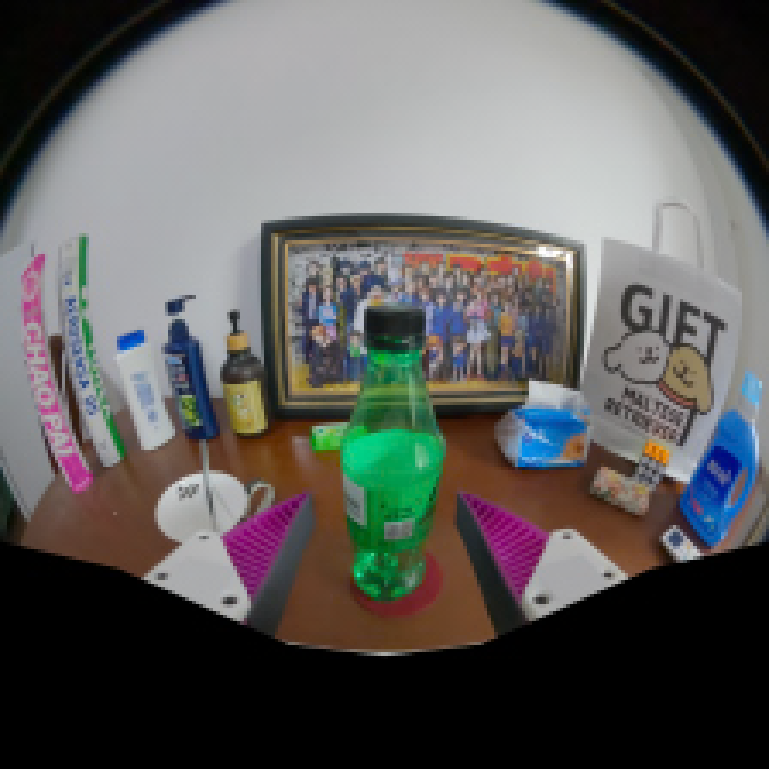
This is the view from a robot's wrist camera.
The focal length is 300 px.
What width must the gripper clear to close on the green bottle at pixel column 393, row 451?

57mm.

